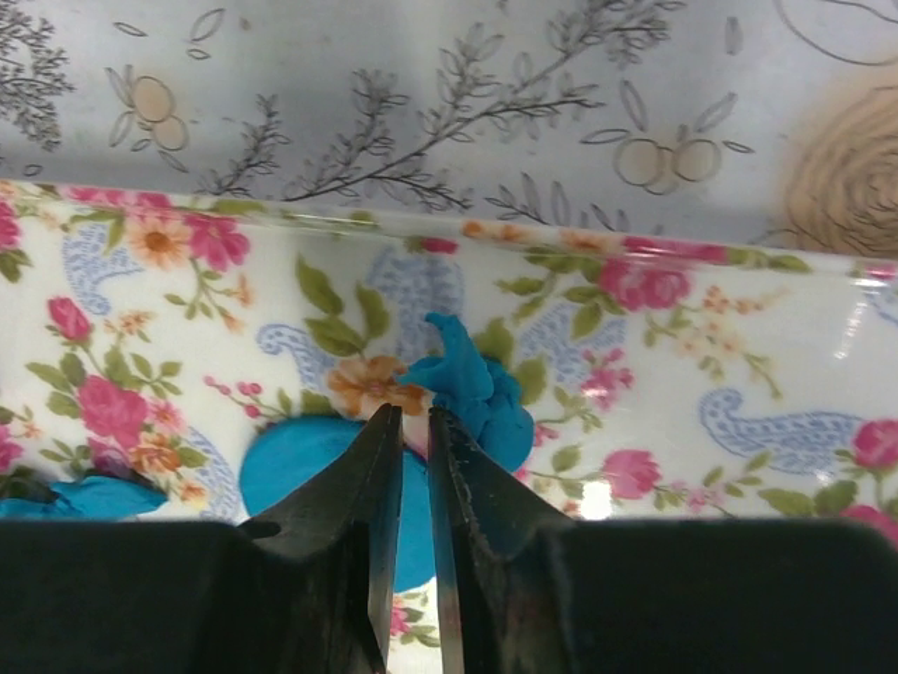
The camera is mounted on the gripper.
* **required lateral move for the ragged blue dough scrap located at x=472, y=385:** right
